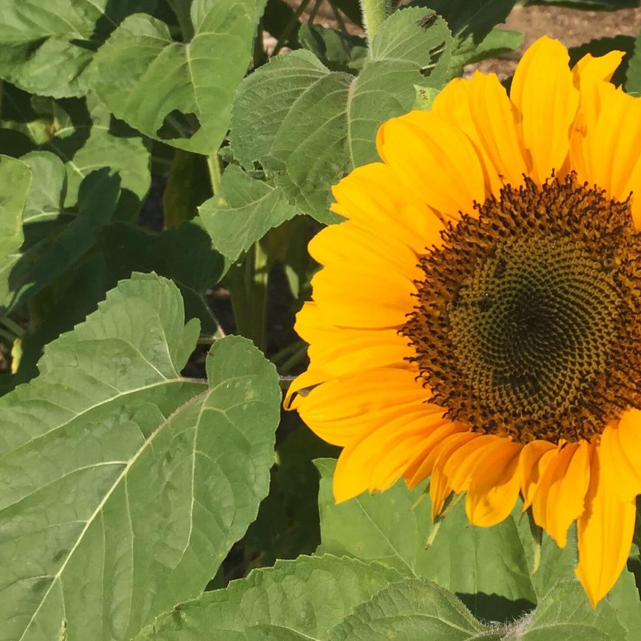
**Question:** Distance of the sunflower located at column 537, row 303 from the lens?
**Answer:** 44 centimeters.

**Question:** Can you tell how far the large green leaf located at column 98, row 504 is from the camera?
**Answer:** 60 centimeters.

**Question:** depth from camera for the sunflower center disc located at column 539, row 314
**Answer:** 44 centimeters.

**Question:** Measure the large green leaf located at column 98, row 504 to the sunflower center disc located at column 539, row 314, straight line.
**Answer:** 23 centimeters.

